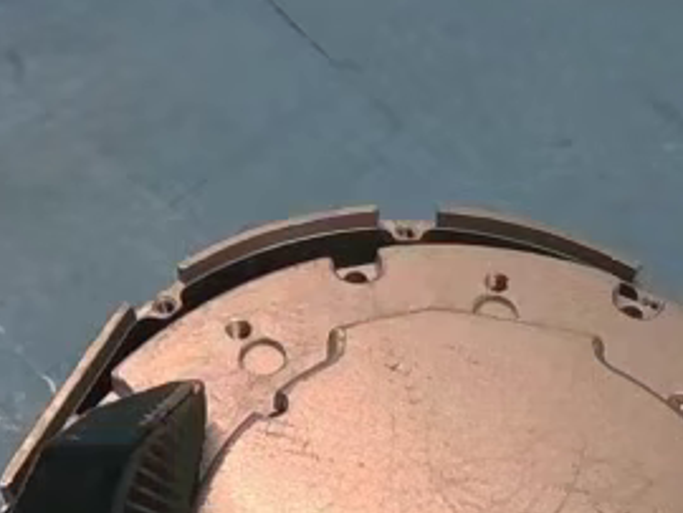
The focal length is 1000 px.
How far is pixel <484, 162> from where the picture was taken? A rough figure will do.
around 181 mm
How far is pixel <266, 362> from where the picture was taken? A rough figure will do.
around 111 mm
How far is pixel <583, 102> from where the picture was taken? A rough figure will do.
around 194 mm
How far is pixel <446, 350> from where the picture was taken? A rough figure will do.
around 107 mm
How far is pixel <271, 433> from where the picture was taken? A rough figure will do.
around 100 mm
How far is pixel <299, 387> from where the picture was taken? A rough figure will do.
around 104 mm
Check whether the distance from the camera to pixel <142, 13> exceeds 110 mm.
yes
